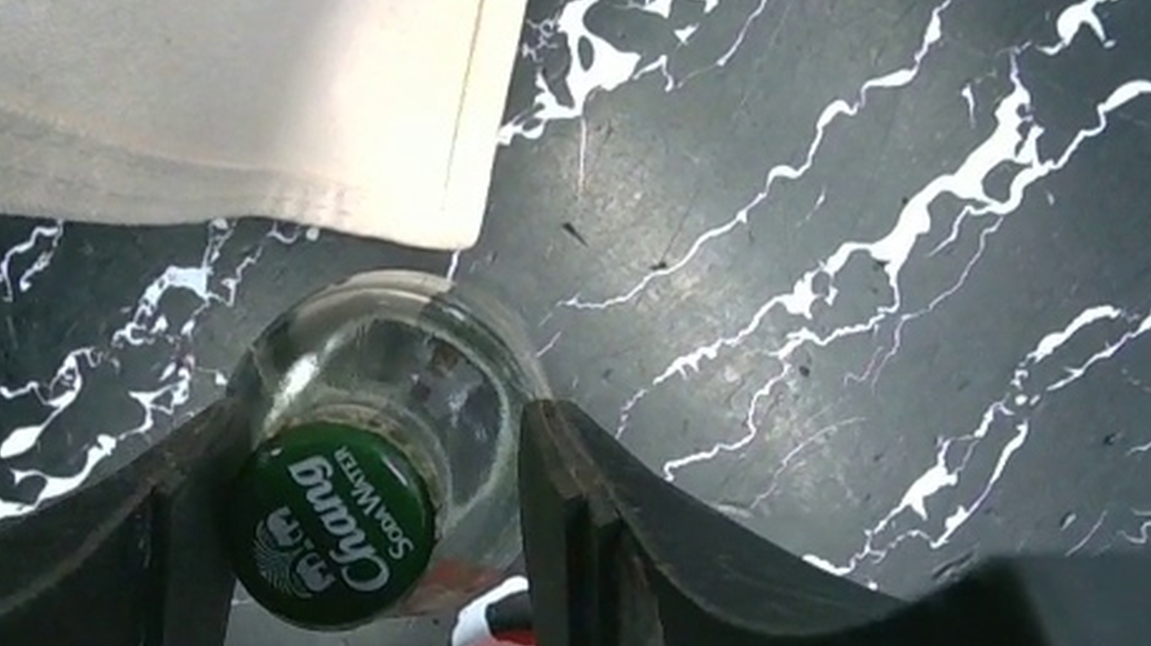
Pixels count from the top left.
Q1. Do you know how wide the green cap at (327, 511) is?
A1. 2.8cm

Q2. Let me know the depth of the green cap at (327, 511).
A2. 13.0cm

